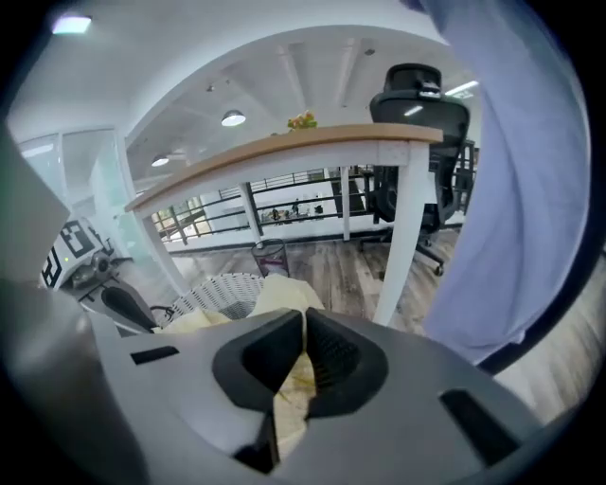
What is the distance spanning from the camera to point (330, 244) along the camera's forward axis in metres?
1.31

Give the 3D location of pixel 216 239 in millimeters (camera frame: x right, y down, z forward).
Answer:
(-1173, -13, 1720)

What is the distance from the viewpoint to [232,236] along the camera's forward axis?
170.5cm

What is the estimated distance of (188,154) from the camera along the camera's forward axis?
3614 mm

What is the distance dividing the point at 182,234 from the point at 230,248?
41.37 inches

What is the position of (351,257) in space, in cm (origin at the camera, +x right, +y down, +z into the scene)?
(37.3, 13.6, 110.2)

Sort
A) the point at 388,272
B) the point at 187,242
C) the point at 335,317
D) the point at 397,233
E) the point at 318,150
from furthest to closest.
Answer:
1. the point at 187,242
2. the point at 388,272
3. the point at 397,233
4. the point at 318,150
5. the point at 335,317

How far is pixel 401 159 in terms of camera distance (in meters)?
0.24

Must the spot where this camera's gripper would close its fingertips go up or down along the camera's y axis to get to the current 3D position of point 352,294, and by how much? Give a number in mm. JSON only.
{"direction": "down", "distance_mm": 267}

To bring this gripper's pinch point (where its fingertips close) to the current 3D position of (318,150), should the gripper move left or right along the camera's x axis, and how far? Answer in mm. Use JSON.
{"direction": "right", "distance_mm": 33}

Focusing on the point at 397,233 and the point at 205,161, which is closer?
the point at 205,161

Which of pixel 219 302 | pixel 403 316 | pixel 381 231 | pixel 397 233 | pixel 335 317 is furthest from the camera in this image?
pixel 381 231

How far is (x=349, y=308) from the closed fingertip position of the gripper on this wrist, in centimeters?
73.2

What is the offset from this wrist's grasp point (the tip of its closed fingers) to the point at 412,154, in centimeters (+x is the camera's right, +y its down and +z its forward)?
(22.8, -22.9, 12.0)

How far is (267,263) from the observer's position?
0.94 m

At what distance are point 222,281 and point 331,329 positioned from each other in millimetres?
521

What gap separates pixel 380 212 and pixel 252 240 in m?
1.29

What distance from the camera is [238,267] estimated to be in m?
1.22

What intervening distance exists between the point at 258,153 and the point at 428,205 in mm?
789

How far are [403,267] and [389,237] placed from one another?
70.9 cm

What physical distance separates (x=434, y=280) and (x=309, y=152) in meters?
1.03

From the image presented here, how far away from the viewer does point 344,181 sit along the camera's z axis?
1.10 meters

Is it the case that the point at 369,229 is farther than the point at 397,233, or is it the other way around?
the point at 369,229

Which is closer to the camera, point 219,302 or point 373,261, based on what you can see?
point 219,302

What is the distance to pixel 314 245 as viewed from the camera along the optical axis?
1.34m

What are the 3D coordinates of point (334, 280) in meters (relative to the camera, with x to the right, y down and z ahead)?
(0.197, 0.269, 0.912)

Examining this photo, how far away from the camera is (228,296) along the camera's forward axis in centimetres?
49.6
